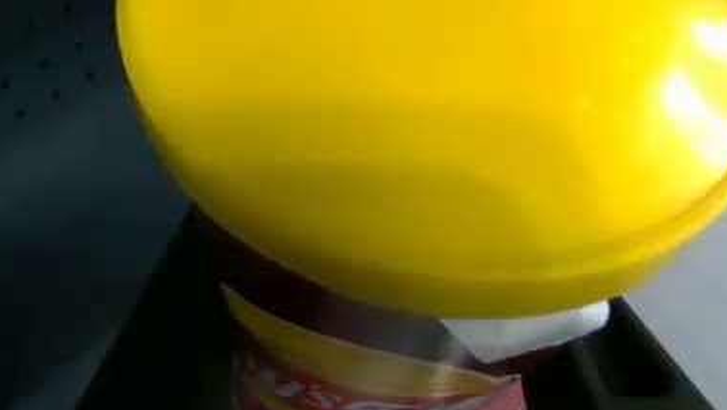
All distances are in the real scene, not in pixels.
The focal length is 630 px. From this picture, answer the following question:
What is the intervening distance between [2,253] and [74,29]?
141mm

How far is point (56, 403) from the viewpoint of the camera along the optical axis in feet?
0.906

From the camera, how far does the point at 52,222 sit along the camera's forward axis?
1.112 ft

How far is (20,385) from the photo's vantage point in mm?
280

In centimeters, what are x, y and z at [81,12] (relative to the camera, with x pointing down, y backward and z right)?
(-11.4, -36.5, -16.7)

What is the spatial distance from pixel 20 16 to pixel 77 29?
0.037 m

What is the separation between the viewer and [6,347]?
0.291m

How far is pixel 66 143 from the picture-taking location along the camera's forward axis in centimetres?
37.8

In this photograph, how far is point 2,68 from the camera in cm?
34.7

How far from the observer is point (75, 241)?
0.332 meters

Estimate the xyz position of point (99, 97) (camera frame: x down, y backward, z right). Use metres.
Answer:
(-0.071, -0.404, -0.174)

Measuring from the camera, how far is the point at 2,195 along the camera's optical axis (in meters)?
0.349

